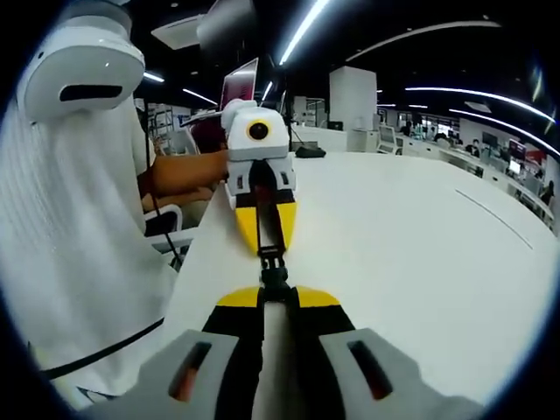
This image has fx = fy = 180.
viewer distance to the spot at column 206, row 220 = 0.235 m
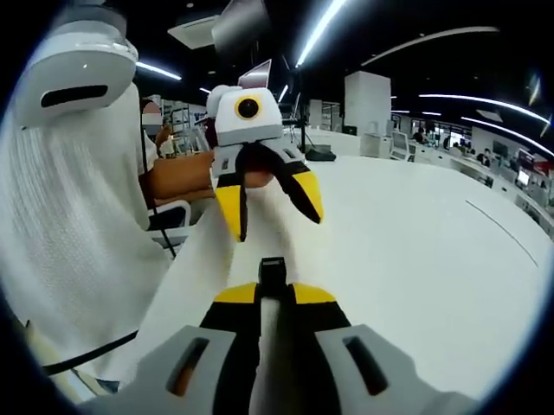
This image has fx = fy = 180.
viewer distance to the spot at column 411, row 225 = 0.202 m
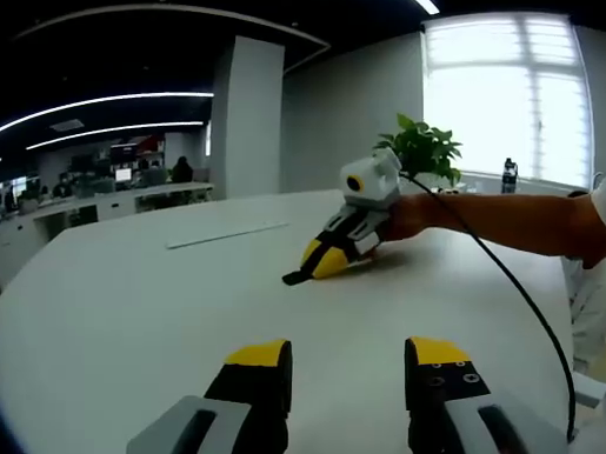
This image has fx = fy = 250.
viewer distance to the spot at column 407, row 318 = 0.211 m
